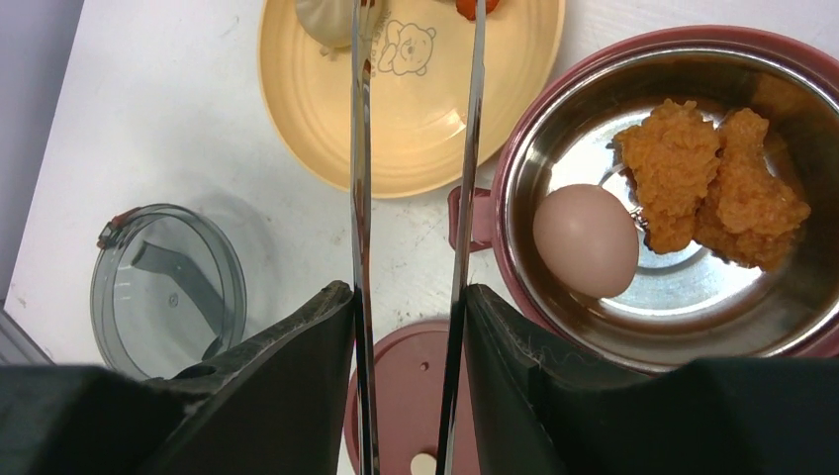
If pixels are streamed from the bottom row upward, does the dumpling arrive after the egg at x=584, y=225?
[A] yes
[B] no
A
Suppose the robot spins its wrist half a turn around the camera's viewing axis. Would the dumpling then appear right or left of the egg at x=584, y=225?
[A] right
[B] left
A
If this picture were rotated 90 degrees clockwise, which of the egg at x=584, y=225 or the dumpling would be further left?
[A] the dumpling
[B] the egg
B
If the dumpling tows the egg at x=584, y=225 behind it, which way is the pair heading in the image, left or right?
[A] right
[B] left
B
